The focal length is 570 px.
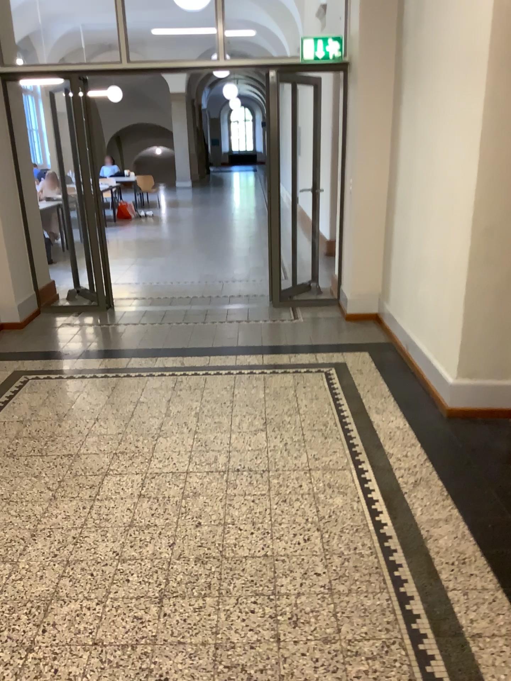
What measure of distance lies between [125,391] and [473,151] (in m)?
2.51

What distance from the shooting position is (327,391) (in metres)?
3.68

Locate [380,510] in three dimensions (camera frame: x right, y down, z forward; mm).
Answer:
(548, 772, 2459)

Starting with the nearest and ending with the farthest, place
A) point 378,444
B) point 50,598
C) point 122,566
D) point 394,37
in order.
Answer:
point 50,598 < point 122,566 < point 378,444 < point 394,37

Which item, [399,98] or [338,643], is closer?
[338,643]

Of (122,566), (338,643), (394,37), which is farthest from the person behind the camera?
(394,37)

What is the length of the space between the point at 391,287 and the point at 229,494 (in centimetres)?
273

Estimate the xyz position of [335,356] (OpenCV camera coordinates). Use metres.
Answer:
(0.61, 0.18, 4.27)

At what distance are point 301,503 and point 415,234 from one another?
224 centimetres

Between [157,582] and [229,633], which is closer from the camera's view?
[229,633]

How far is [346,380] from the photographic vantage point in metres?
3.84

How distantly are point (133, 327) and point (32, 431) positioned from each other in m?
1.82

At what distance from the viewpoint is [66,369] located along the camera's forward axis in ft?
13.5

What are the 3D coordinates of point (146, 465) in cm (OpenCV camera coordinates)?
(-55, 67, 286)

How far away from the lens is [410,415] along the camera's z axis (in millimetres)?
3305

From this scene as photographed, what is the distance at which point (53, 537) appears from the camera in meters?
2.34

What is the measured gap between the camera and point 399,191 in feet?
14.8

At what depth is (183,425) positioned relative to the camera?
3266 millimetres

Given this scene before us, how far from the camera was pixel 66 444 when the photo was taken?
3.08 meters

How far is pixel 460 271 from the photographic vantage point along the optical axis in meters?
3.04

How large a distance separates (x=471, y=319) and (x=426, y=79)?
1.67m

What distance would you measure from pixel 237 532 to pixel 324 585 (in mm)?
455

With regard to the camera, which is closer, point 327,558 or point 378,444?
point 327,558
